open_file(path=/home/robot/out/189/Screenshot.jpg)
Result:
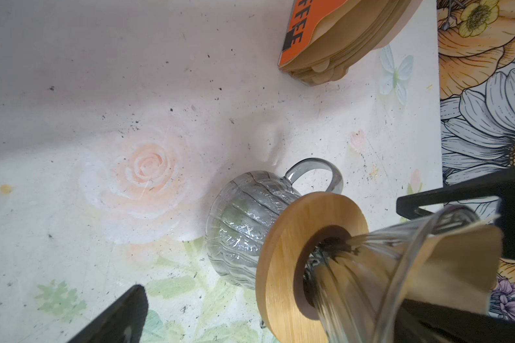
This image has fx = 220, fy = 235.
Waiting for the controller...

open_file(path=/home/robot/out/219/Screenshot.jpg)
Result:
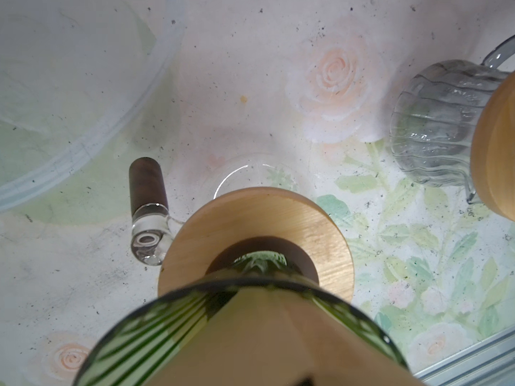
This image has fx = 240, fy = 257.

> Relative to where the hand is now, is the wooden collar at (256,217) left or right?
I'm going with left.
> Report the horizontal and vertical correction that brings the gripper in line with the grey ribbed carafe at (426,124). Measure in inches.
The offset is 4.7 in to the right and 1.3 in up.
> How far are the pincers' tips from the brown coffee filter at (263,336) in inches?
1.7 in.
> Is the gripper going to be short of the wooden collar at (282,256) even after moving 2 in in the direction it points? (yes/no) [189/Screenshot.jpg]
no
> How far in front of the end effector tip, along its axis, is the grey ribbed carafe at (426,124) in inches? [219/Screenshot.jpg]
Something like 5.1 in.
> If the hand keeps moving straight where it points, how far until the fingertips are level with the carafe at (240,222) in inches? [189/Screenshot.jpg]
3.2 in in the pointing direction.
